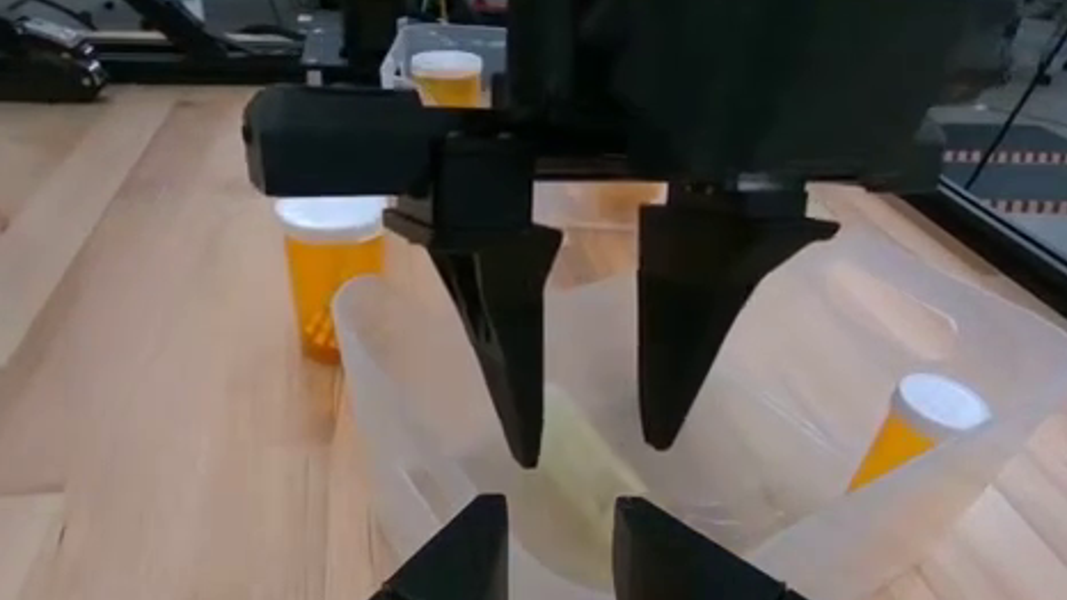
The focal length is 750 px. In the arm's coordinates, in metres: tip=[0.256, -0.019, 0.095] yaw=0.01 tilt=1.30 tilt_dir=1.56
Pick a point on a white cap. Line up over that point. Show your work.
White cap: pixel (946, 401)
Going straight down, the gripper lands: below the picture
Error right in the picture ≈ 0.129 m
Error up in the picture ≈ 0.104 m
Picture right, in the arm's axes = (cos(yaw), sin(yaw)) = (cos(0.01), sin(0.01)) = (1.000, 0.010)
Picture up, in the arm's axes = (-sin(yaw), cos(yaw)) = (-0.010, 1.000)
Move = error right · picture right + error up · picture up = 0.129 · (1.000, 0.010) + 0.104 · (-0.010, 1.000) = (0.128, 0.105) m
Target = tip + move = (0.256, -0.019) + (0.128, 0.105) = (0.384, 0.086) m
Distance to move = √(0.128² + 0.105²) = 0.166 m
Lined up before moving (within 0.02 m)? 0.166 ≥ 0.02, so no
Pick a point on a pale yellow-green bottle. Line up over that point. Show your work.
Pale yellow-green bottle: pixel (578, 482)
Going straight down, the gripper lands: below the picture
Error right in the picture ≈ 0.026 m
Error up in the picture ≈ 0.132 m
Picture right, in the arm's axes = (cos(yaw), sin(yaw)) = (cos(0.01), sin(0.01)) = (1.000, 0.010)
Picture up, in the arm's axes = (-sin(yaw), cos(yaw)) = (-0.010, 1.000)
Move = error right · picture right + error up · picture up = 0.026 · (1.000, 0.010) + 0.132 · (-0.010, 1.000) = (0.025, 0.132) m
Target = tip + move = (0.256, -0.019) + (0.025, 0.132) = (0.281, 0.113) m
Distance to move = √(0.025² + 0.132²) = 0.134 m
Lined up before moving (within 0.02 m)? 0.134 ≥ 0.02, so no
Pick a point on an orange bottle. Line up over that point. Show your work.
Orange bottle: pixel (326, 264)
Going straight down, the gripper lands: below the picture
Error right in the picture ≈ -0.076 m
Error up in the picture ≈ 0.195 m
Picture right, in the arm's axes = (cos(yaw), sin(yaw)) = (cos(0.01), sin(0.01)) = (1.000, 0.010)
Picture up, in the arm's axes = (-sin(yaw), cos(yaw)) = (-0.010, 1.000)
Move = error right · picture right + error up · picture up = -0.076 · (1.000, 0.010) + 0.195 · (-0.010, 1.000) = (-0.078, 0.194) m
Target = tip + move = (0.256, -0.019) + (-0.078, 0.194) = (0.178, 0.175) m
Distance to move = √((-0.078)² + 0.194²) = 0.209 m
Lined up before moving (within 0.02 m)? 0.209 ≥ 0.02, so no
